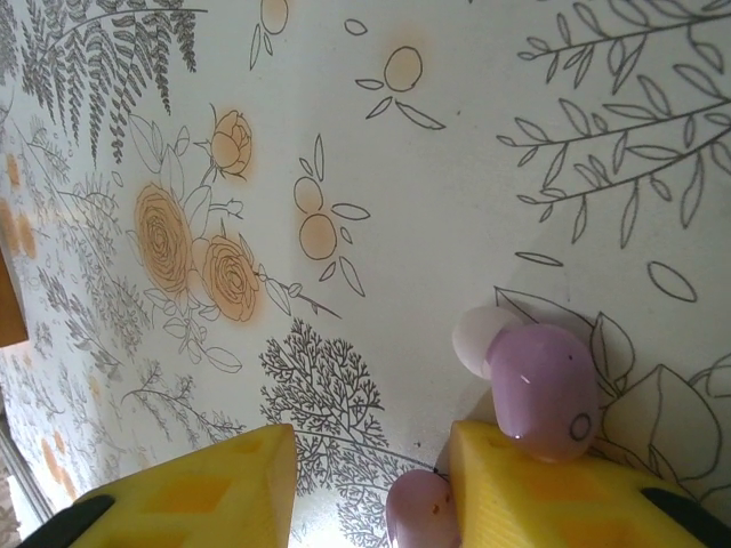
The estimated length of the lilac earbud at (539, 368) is 2.7 cm.
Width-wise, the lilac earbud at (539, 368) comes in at 1.7 cm.
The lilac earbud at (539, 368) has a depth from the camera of 6.9 cm.
